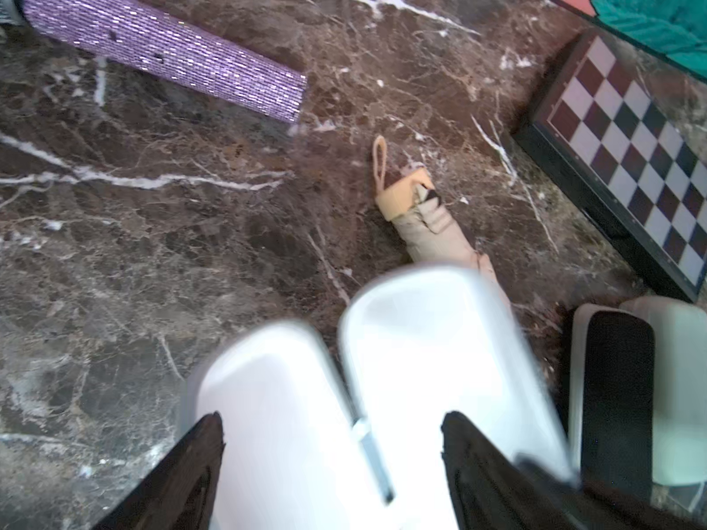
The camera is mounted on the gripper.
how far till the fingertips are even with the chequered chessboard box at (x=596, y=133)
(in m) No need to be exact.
Close to 0.27 meters.
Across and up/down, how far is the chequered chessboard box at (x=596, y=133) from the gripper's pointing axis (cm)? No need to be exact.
The gripper should go 29 centimeters right and 6 centimeters up.
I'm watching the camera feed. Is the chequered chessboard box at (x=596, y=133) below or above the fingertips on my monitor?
The chequered chessboard box at (x=596, y=133) appears above the fingertips in the image.
